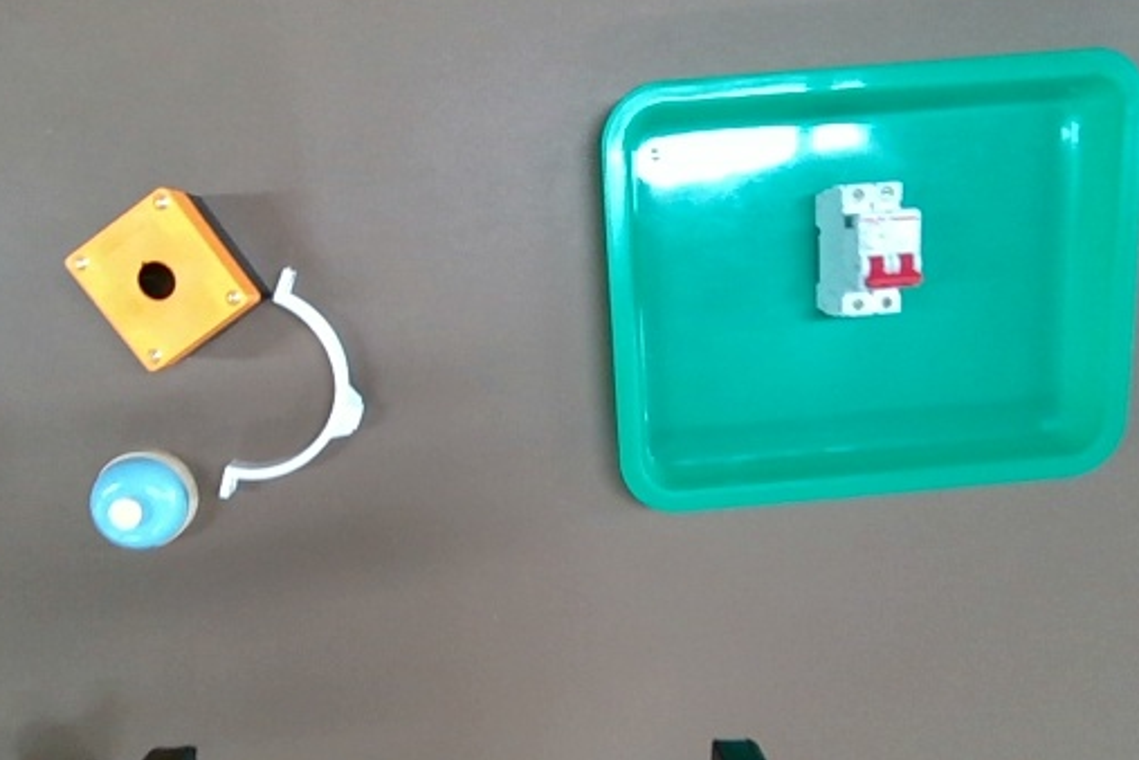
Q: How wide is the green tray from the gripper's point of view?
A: approximately 32.9 cm
